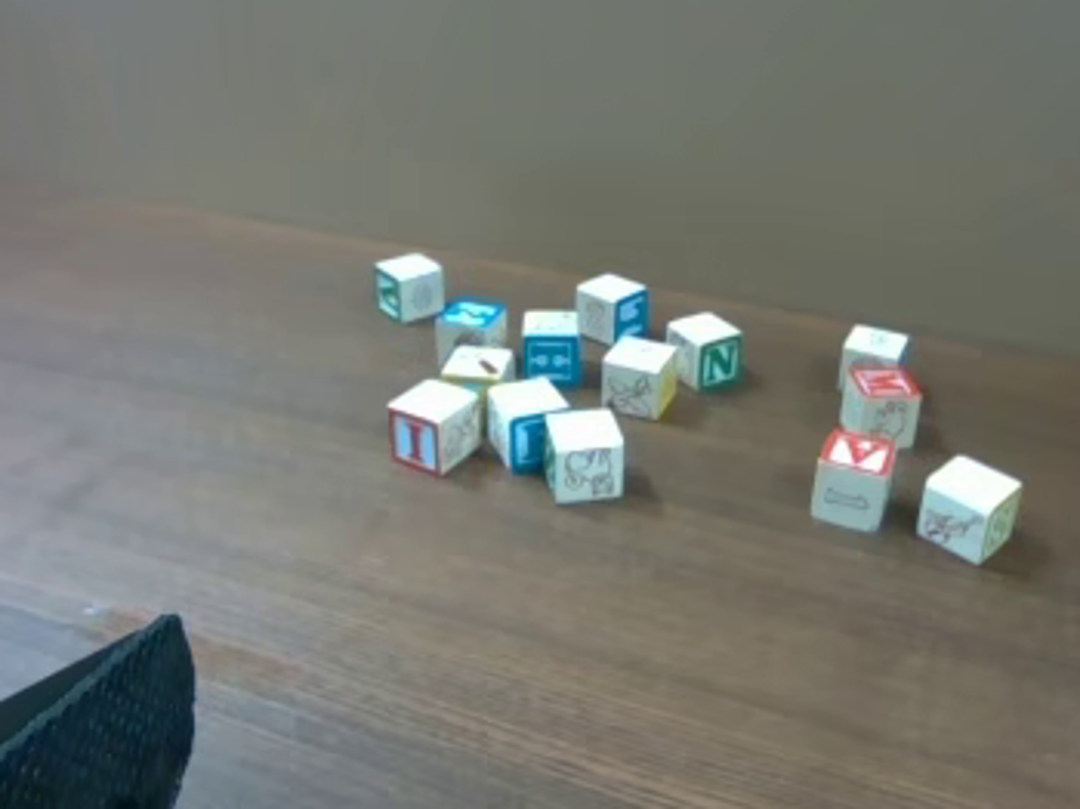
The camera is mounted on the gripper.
1. Which way, right or left, should the view swing so the shot moves off the cream cube at pixel (970,504) and onto the blue-marked cube at pixel (523,399)?
Left
2. Between saying the cream cube at pixel (970,504) is on the photo's right and saying it is on the photo's left, which is the mistake, the second or the first?
The second
